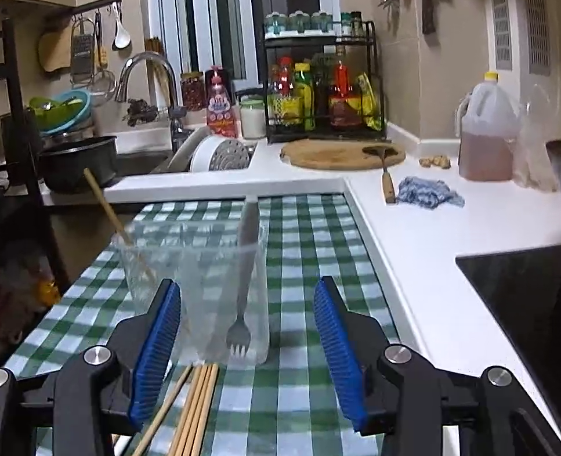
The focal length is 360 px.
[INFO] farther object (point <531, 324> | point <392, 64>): point <392, 64>
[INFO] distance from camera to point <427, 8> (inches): 28
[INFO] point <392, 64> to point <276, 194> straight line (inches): 23
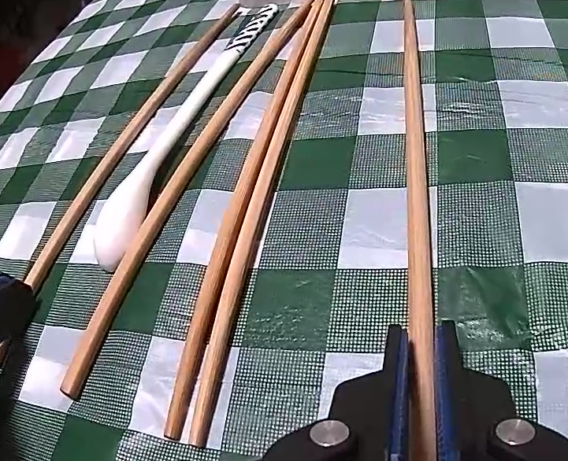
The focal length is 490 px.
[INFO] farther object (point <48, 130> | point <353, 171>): point <48, 130>
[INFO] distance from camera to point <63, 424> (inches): 6
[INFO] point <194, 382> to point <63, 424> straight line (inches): 2
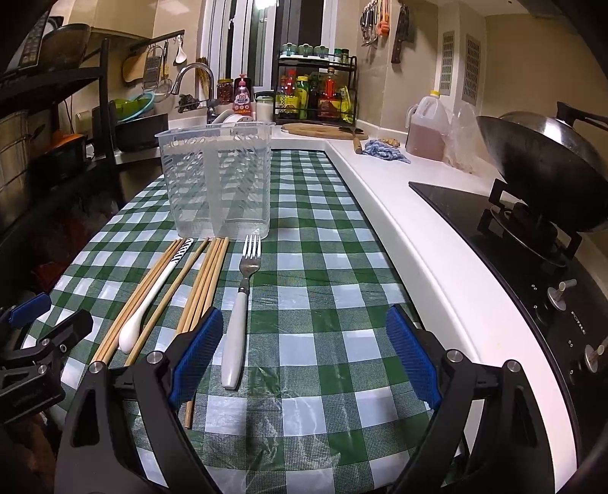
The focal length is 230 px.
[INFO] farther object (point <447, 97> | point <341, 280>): point <447, 97>
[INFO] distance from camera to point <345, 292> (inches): 10
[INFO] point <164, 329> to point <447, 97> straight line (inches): 40
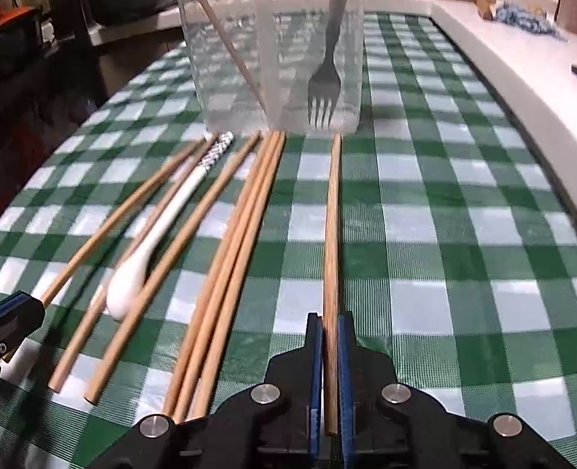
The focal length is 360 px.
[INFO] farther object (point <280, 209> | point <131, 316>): point <280, 209>
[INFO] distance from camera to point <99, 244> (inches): 9
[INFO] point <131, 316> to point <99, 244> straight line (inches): 3
